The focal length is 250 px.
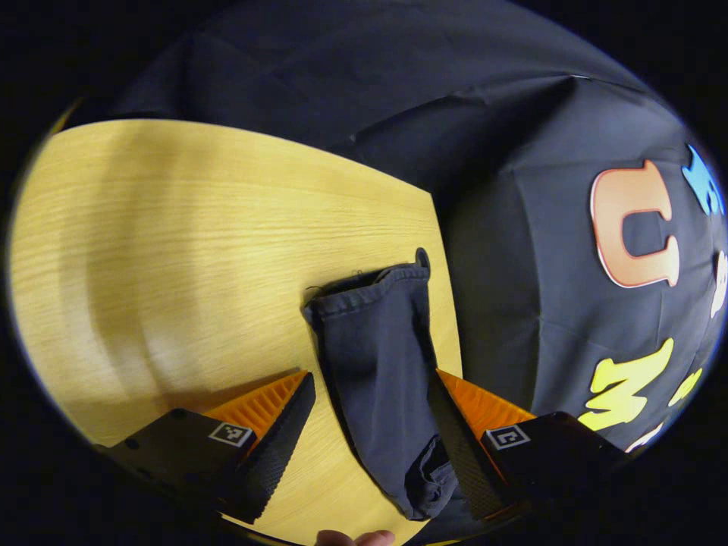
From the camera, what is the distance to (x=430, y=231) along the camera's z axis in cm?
42.8

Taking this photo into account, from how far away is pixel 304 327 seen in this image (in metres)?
0.163

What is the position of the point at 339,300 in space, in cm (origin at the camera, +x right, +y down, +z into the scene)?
(-1.8, 2.2, 17.2)

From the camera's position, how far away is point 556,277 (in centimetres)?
35.2

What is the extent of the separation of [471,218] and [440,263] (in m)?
0.120

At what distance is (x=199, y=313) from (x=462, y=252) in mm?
458

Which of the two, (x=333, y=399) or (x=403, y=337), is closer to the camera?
(x=333, y=399)

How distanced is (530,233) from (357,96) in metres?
0.477

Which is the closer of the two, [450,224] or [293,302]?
[293,302]

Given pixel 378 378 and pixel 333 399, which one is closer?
pixel 333 399

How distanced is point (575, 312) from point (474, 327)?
227mm

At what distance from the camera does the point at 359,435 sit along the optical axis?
17.0cm

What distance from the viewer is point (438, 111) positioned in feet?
1.325

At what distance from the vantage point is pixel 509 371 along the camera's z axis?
42.5 cm

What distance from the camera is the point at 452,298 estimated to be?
1.578 ft

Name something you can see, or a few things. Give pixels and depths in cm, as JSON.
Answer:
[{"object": "tabletop", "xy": [199, 250], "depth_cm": 11.0}, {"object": "jeans", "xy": [381, 356], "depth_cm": 21.2}]

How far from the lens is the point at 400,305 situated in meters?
0.255

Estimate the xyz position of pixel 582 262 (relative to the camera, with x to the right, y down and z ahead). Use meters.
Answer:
(0.410, -0.027, 0.319)
